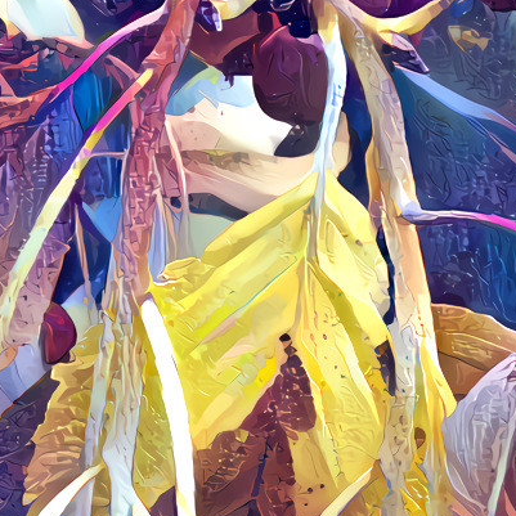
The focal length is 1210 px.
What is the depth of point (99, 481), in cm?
7.5
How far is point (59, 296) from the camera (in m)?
0.076
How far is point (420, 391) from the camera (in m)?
0.075
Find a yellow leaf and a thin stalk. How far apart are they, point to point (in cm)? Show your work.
Yellow leaf: at (254, 344), depth ~ 7.6 cm
Thin stalk: at (1, 332), depth ~ 7.6 cm
Difference across the image ~ 1.6 cm
Depth difference = 7.6 - 7.6 = 0.0 cm
Total distance = sqrt(difference across the image**2 + depth difference**2) = sqrt(1.6**2 + 0.0**2) = 1.6 cm
